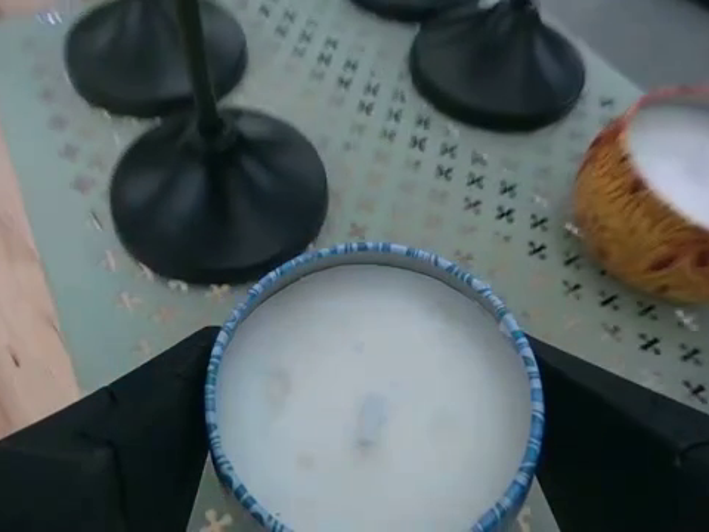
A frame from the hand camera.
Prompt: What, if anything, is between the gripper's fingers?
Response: A white candle in a blue-patterned container

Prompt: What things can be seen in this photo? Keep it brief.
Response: Two candles, black flared bases, green patterned mat, wooden surface, gripper fingers

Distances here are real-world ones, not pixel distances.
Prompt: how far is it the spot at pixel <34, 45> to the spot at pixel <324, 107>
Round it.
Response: approx 12 centimetres

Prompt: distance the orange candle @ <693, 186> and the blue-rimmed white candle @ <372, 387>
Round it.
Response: Roughly 12 centimetres.

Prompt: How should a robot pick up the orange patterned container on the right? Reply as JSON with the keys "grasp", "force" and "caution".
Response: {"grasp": "close the fingers on opposite sides of the outer wall", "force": "gentle but firm", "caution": "keep it upright and avoid pressing on the white filling"}

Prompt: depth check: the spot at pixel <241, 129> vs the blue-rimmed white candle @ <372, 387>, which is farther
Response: That's the spot at pixel <241, 129>.

